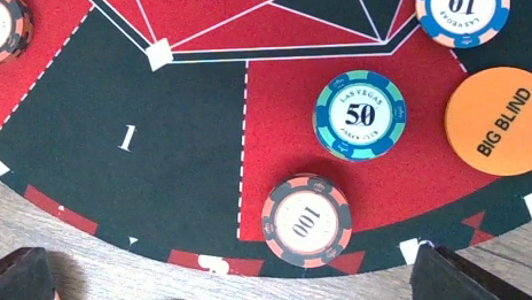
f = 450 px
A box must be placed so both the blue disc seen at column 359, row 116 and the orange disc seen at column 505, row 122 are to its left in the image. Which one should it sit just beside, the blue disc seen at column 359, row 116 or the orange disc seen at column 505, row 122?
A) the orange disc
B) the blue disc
A
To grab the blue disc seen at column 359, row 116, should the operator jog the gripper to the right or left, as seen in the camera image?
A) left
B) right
B
